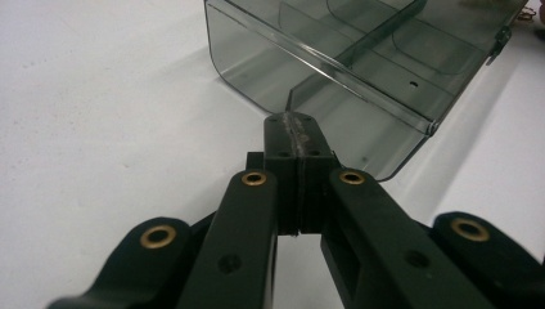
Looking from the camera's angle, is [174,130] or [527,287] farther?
[174,130]

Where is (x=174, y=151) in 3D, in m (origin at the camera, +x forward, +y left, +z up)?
(0.140, 0.050, 0.002)

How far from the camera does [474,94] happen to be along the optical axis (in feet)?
0.64

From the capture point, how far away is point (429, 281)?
47 millimetres

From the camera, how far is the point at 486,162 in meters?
0.16

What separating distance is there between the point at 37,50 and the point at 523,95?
1.074ft

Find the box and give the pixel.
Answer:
[359,71]

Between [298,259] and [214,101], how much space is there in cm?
9.9

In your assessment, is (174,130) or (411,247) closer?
(411,247)

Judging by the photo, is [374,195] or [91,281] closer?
[374,195]

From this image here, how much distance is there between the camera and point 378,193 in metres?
0.07

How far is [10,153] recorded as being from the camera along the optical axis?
0.427 feet

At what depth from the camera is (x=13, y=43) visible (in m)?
0.17

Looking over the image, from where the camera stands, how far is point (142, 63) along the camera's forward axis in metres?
0.17

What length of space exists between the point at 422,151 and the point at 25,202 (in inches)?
7.72

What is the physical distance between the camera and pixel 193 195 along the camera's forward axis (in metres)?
0.13

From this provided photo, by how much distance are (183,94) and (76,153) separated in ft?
0.20

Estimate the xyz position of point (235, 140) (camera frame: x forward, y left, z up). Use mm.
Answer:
(148, 20, 7)
